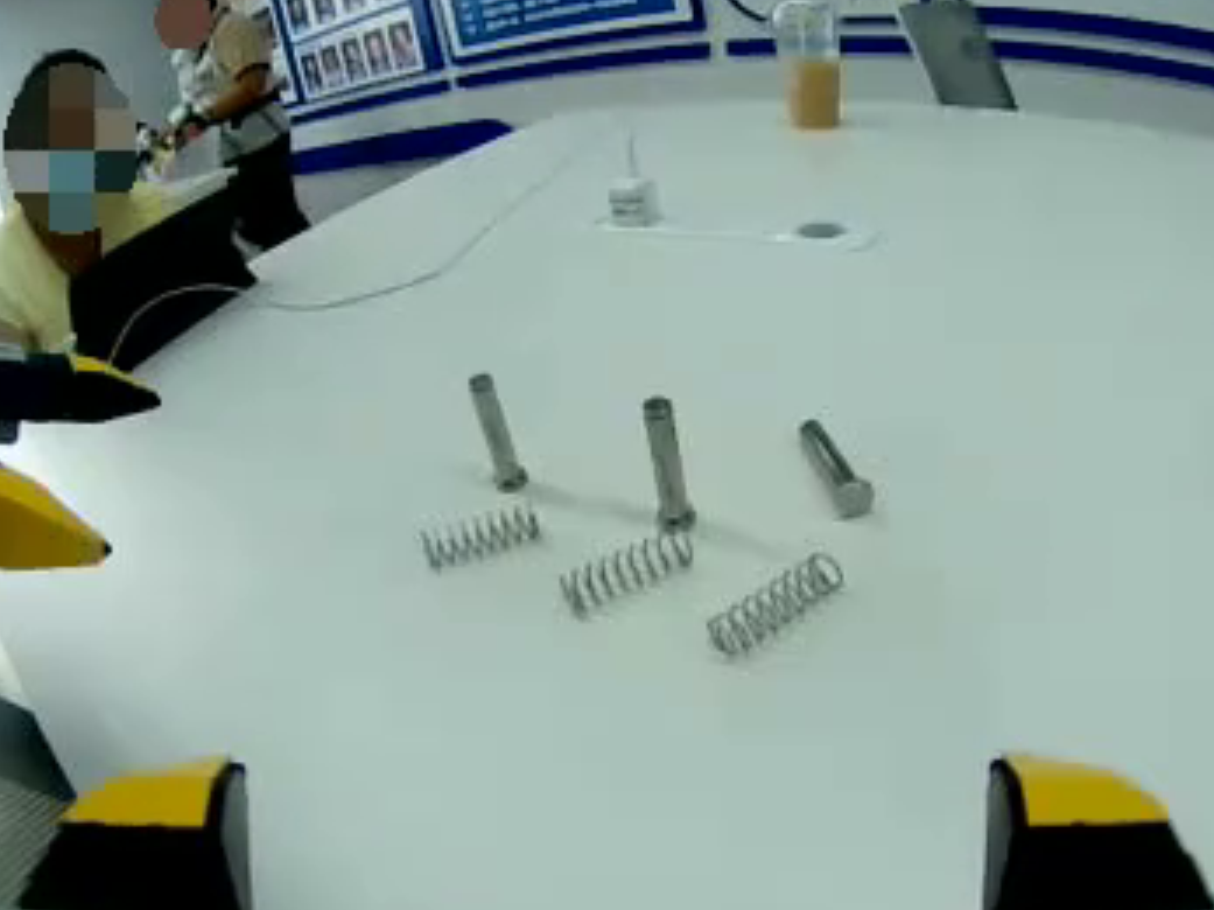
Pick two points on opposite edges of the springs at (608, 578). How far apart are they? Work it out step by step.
True span ≈ 5.5 cm
Opposite edges: (563, 598), (692, 543)
Span in pixels = √((692 − 563)² + (598 − 543)²) = 140 px
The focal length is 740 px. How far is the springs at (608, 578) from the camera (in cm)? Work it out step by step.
Depth = focal length × true span ÷ span in pixels = 740 × 5.5 ÷ 140 = 29.1 cm
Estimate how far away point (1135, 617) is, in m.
0.213
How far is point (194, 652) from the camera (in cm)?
28.1
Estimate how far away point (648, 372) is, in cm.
41.8
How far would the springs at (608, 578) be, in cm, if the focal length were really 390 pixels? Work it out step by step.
Depth = focal length × true span ÷ span in pixels = 390 × 5.5 ÷ 140 = 15.3 cm
